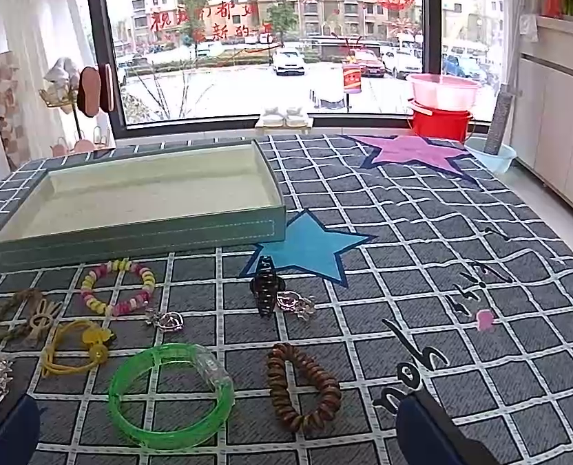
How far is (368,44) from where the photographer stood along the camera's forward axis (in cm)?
207.8

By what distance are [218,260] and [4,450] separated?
11.68 inches

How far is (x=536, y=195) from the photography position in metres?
1.82

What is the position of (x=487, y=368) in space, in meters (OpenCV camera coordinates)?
(0.138, 0.085, 0.250)

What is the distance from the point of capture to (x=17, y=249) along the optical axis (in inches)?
13.30

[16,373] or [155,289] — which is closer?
[16,373]

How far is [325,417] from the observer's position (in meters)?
0.21

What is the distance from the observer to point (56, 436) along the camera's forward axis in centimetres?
19.8

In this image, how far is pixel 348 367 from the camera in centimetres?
25.5

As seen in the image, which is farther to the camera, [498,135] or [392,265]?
[498,135]

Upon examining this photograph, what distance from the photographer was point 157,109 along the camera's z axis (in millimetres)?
2199

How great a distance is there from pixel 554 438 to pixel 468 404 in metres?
0.06

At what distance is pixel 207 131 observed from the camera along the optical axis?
2223 millimetres

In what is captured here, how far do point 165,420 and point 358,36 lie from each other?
7.281ft

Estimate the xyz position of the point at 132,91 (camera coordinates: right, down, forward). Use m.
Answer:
(-0.819, -0.801, 2.141)

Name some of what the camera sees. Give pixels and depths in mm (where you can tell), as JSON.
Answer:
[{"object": "brown coiled hair tie", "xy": [301, 388]}, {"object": "pink-yellow-white beaded bracelet", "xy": [119, 287]}, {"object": "brown braided bracelet", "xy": [14, 318]}, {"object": "green translucent bangle", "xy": [171, 395]}, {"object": "silver star clip", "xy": [2, 375], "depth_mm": 228}]

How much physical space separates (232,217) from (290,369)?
0.515 ft

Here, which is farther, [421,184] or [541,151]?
[541,151]
